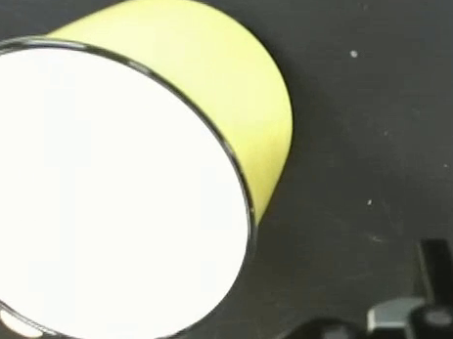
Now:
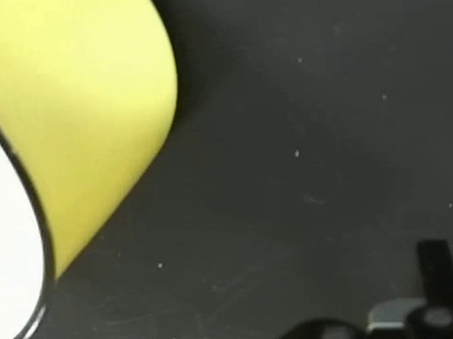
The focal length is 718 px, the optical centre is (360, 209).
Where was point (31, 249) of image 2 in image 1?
[234, 256]
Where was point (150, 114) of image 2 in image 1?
[277, 164]
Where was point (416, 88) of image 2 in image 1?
out of view
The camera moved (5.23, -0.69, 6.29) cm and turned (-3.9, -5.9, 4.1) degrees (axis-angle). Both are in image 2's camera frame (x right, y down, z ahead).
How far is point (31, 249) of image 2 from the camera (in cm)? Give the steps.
Match in image 1: (234, 256)
Lens distortion: small
With the camera's turn undone = (234, 256) rotated by (3.9, 5.9, -4.1) degrees = (311, 213)
Disparity in x = 311 - 31 = 280 px
Pixels from centre = 311 - 360 = -49 px
Depth = (focal length * move right - pixels from centre * move ahead) / disparity = (718 * 5.23 - (-49) * 6.29) / 280 = (3755.14 - (-308.21)) / 280 = 4063.35 / 280 = 14.5 cm
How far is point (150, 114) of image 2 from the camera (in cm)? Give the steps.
Match in image 1: (277, 164)
Lens distortion: small
With the camera's turn undone = (277, 164) rotated by (3.9, 5.9, -4.1) degrees = (346, 119)
Disparity in x = 346 - 150 = 196 px
Pixels from centre = 346 - 360 = -14 px
Depth = (focal length * move right - pixels from centre * move ahead) / disparity = (718 * 5.23 - (-14) * 6.29) / 196 = (3755.14 - (-88.06)) / 196 = 3843.2 / 196 = 19.6 cm
